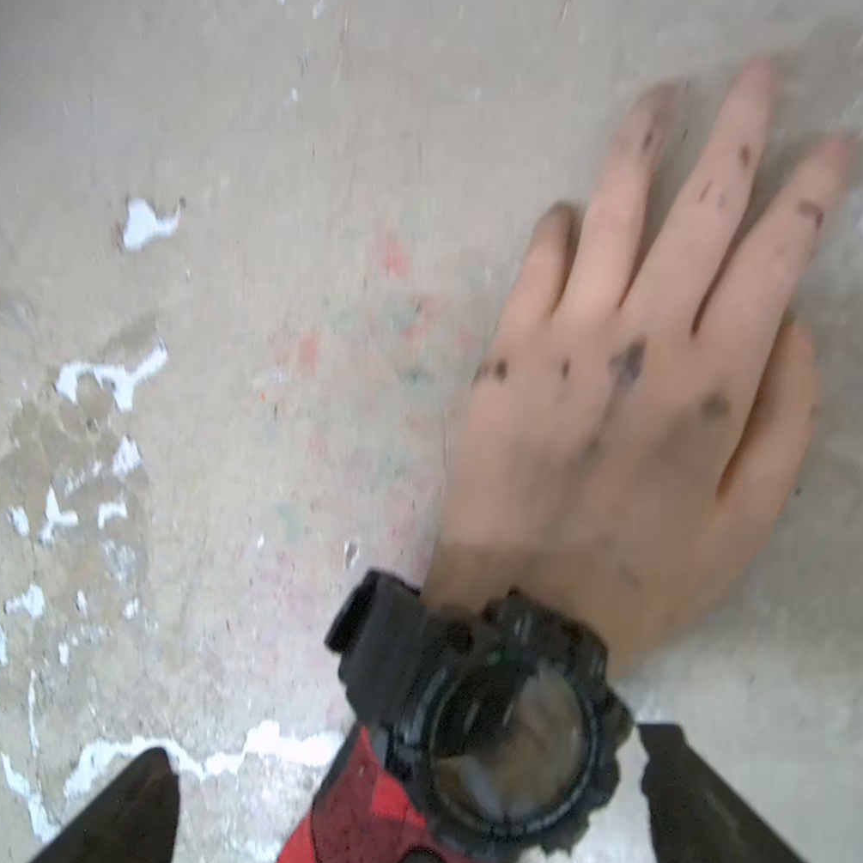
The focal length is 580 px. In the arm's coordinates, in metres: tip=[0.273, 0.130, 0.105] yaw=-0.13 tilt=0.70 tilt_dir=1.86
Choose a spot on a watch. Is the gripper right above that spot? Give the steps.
Watch: pixel (508, 732)
Going straight down, the gripper lands at: (460, 727)
Error right in the image ~ 0.009 m
Error up in the image ~ -0.002 m
Image right, in the arm's axes = (cos(yaw), sin(yaw)) = (cos(-0.13), sin(-0.13)) = (0.992, -0.130)
Image up, in the arm's axes = (-sin(yaw), cos(yaw)) = (0.130, 0.992)
Move = error right * image right + error up * image up = 0.009 * (0.992, -0.130) + (-0.002) * (0.130, 0.992) = (0.009, -0.003) m
Target = tip + move = (0.273, 0.130) + (0.009, -0.003) = (0.282, 0.127) m
Length of the move = sqrt(0.009**2 + (-0.003)**2) = 0.009 m
Lined up (within 0.02 m)? 0.009 < 0.02, so yes
